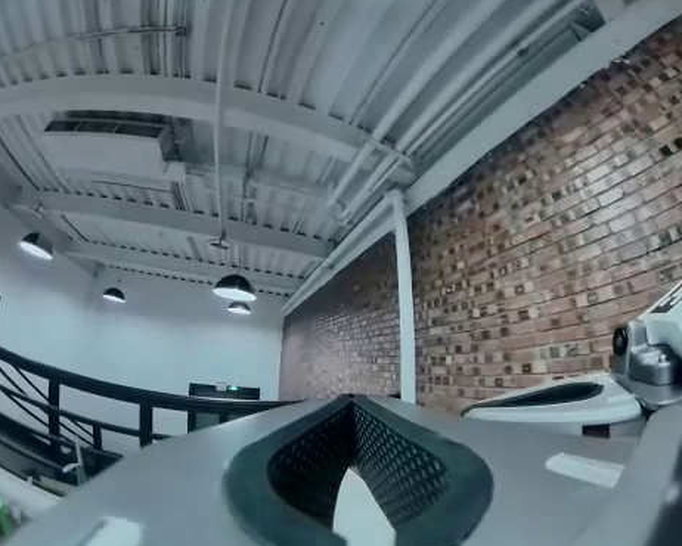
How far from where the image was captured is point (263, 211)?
285.0 centimetres

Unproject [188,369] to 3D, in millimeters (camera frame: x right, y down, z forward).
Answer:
(-3921, 2400, 4803)

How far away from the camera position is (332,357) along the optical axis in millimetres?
2755

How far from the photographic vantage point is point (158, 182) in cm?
189.9

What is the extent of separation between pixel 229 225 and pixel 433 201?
260.8 centimetres

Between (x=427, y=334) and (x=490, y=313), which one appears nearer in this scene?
(x=490, y=313)

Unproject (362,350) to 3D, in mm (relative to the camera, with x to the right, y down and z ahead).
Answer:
(209, 767, 2116)

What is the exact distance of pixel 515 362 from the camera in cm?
80.5

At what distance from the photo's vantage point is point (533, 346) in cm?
75.0

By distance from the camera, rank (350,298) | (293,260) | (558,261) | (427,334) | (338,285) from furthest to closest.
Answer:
(293,260) → (338,285) → (350,298) → (427,334) → (558,261)

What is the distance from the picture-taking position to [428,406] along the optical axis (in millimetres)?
1200

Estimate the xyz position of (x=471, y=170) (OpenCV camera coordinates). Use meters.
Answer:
(0.829, -0.674, 1.246)

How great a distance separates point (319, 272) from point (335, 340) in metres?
1.123

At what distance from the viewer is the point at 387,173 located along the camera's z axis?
1.646 meters

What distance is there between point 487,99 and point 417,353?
6.442 ft

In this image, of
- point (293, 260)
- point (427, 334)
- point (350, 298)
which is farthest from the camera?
point (293, 260)

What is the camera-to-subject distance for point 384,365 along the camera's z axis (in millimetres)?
1728

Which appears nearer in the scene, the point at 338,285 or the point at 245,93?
the point at 245,93

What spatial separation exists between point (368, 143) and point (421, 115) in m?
0.393

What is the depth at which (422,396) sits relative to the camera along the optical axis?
4.162 feet

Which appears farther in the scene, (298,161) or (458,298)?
(298,161)

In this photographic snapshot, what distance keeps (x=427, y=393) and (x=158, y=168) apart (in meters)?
2.741

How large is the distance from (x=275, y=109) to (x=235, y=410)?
1906mm
